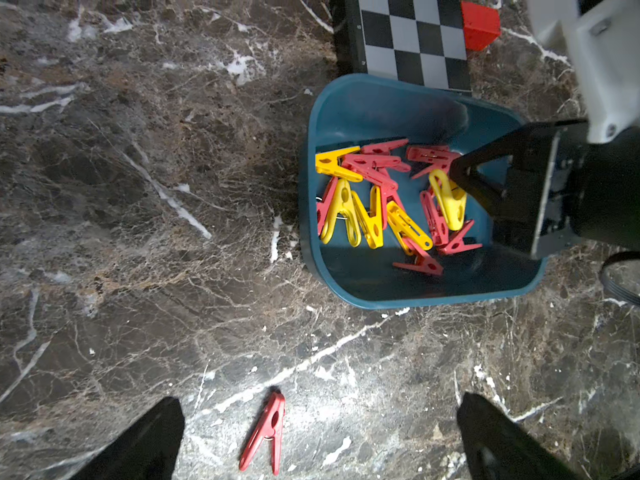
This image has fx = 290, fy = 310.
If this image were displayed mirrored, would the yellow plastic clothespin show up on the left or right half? Left.
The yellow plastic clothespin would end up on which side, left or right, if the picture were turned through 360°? Right.
